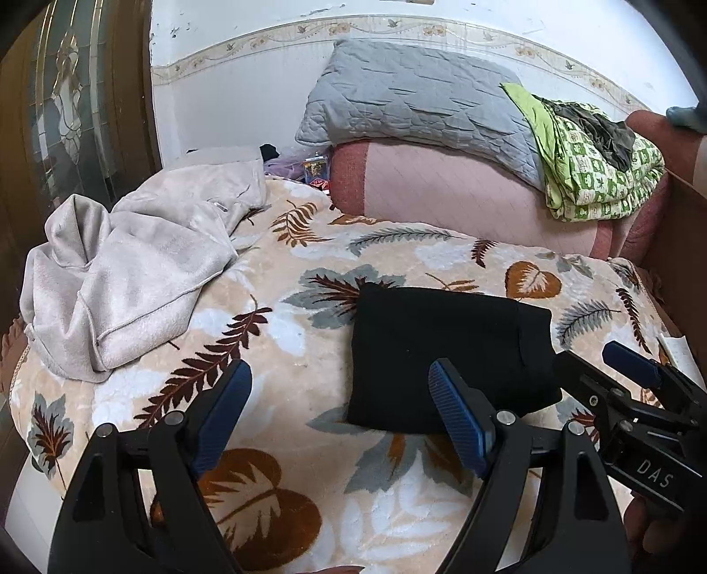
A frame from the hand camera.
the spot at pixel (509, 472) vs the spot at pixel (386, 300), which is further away spot at pixel (386, 300)
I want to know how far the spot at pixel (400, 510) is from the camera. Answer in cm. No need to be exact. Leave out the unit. 16
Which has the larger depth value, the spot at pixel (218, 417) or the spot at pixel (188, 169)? spot at pixel (188, 169)
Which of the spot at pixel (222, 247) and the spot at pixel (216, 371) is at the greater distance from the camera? spot at pixel (222, 247)
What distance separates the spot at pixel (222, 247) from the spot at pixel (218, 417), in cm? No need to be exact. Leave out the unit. 32
